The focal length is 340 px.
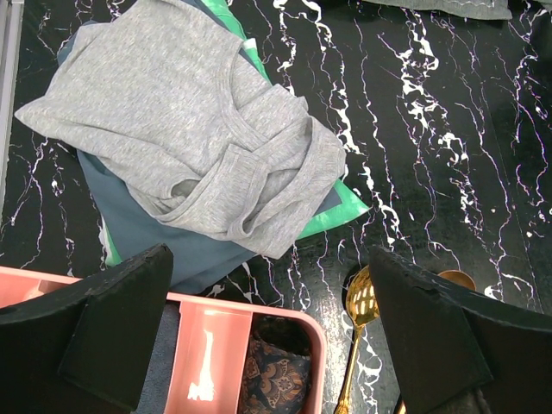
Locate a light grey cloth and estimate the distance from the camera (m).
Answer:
(190,130), 0.355 m

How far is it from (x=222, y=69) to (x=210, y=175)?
0.12m

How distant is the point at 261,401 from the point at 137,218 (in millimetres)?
196

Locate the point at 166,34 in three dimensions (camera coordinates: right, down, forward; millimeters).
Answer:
(-119, -188, 357)

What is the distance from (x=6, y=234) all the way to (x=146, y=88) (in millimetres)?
218

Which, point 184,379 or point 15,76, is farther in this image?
point 15,76

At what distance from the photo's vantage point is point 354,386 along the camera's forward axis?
34.2cm

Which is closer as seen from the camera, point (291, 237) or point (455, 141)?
point (291, 237)

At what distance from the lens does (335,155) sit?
347 mm

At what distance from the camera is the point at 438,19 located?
1.526ft

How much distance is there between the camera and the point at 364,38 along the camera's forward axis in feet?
1.48

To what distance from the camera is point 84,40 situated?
36.0 cm

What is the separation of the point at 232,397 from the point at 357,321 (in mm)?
146

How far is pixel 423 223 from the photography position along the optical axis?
15.34 inches

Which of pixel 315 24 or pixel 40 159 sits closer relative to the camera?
pixel 40 159

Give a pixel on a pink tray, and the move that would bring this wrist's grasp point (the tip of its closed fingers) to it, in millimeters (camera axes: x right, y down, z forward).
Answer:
(302, 315), offset (22, 66, 125)

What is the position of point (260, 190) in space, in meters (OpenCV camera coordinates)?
(-0.016, -0.019, 0.326)

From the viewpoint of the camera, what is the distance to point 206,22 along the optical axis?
35.2 centimetres

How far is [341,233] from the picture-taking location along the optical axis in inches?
15.00
